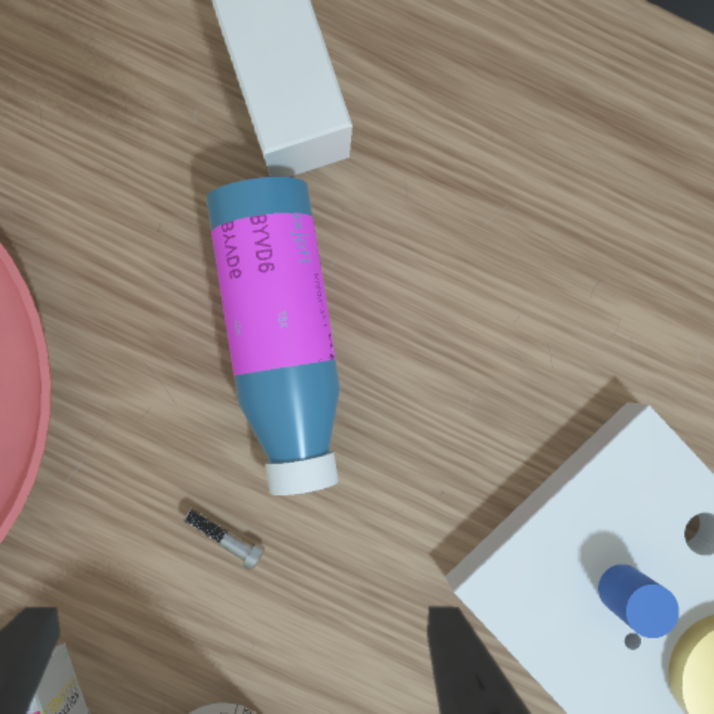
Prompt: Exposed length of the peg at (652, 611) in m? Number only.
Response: 0.03

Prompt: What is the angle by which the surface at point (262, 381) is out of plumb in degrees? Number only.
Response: 66

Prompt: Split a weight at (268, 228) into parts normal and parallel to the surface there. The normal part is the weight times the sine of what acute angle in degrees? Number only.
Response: 81

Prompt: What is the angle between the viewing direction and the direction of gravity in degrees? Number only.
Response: 2

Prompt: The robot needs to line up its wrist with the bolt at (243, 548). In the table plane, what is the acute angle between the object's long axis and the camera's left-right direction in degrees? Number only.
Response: 33

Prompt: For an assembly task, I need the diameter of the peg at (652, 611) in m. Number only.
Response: 0.02

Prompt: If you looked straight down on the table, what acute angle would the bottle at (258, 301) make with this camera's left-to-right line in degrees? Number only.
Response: 81

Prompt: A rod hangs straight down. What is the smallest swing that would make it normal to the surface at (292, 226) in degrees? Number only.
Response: 37

